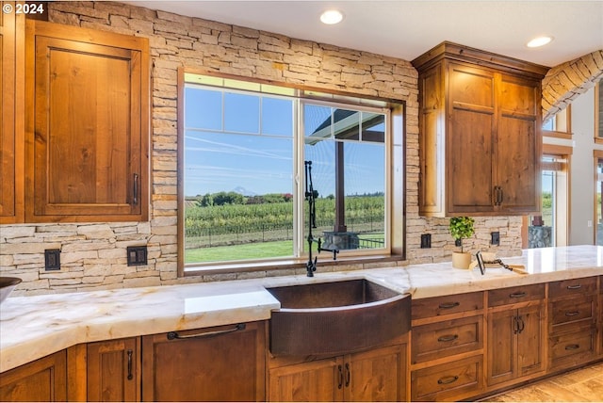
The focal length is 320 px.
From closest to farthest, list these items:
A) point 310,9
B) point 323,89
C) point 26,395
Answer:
point 26,395 → point 310,9 → point 323,89

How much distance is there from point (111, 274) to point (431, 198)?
239 centimetres

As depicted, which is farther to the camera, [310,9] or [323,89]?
[323,89]

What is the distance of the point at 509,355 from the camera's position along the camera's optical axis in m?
2.33

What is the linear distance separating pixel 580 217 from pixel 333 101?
491cm

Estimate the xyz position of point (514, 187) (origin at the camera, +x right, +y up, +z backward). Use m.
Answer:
(1.83, 0.12, -2.78)

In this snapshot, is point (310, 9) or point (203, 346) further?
point (310, 9)

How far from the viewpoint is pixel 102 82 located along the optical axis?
167 centimetres

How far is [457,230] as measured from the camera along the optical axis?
2678 mm

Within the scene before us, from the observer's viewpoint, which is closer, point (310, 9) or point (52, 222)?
point (52, 222)

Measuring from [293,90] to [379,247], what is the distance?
59.7 inches

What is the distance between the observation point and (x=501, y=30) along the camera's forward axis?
2.30m

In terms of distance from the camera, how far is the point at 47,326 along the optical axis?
1387mm

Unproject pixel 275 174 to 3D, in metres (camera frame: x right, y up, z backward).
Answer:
(-0.20, 0.21, -2.56)

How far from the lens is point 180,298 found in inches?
70.7

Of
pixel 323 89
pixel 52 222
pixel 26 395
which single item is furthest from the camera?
pixel 323 89

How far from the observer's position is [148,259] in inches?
81.3

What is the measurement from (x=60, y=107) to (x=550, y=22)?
3.05 m

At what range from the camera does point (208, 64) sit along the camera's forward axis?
86.6 inches

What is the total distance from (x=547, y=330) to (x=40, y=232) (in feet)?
11.6

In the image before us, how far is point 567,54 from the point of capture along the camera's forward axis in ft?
8.95

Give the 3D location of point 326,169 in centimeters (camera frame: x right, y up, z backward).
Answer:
(21, 27, -273)

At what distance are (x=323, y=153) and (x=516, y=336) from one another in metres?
1.98
